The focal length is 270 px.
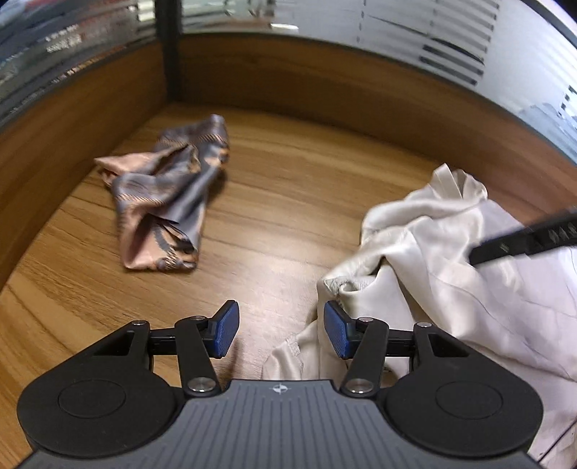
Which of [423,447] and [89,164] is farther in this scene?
[89,164]

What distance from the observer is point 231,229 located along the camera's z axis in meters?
0.257

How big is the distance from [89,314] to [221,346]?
170 mm

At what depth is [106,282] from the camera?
0.206 m

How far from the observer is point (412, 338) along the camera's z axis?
89mm

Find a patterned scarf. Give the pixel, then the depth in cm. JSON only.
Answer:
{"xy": [162, 195], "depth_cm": 22.7}

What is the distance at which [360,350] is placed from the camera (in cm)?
7.8

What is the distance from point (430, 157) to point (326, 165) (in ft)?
0.688

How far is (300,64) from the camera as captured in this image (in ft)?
1.108

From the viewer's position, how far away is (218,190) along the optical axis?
0.288 meters

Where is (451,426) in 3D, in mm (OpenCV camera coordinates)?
(36, 40, 40)

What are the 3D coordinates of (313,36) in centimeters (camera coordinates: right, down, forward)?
(4.1, -29.8, 30.7)

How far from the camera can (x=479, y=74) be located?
275mm

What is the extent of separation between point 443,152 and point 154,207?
433 mm

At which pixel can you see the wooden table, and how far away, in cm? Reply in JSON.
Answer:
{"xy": [281, 217], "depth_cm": 27.3}

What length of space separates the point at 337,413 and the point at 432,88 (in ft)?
1.407

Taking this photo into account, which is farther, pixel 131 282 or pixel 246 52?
pixel 246 52

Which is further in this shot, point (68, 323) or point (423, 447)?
point (68, 323)

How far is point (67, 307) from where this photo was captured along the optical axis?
0.602ft
